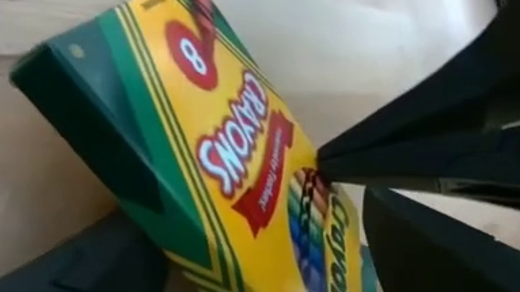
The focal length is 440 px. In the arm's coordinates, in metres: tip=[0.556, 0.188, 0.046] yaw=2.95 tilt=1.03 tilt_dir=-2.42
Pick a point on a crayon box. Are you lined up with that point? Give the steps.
Crayon box: at (213, 170)
Spot straight below the gripper: (269, 201)
Error right in the image ≈ -0.028 m
Error up in the image ≈ 0.000 m
Image right, in the arm's axes = (cos(yaw), sin(yaw)) = (cos(2.95), sin(2.95)) = (-0.982, 0.190)
Image up, in the arm's axes = (-sin(yaw), cos(yaw)) = (-0.190, -0.982)
Move = error right × image right + error up × image up = -0.028 × (-0.982, 0.190) + 0.000 × (-0.190, -0.982) = (0.027, -0.005) m
Target = tip + move = (0.556, 0.188) + (0.027, -0.005) = (0.583, 0.183) m
Distance to move = √(0.027² + (-0.005)²) = 0.027 m
Lined up (within 0.02 m)? 0.027 ≥ 0.02, so no
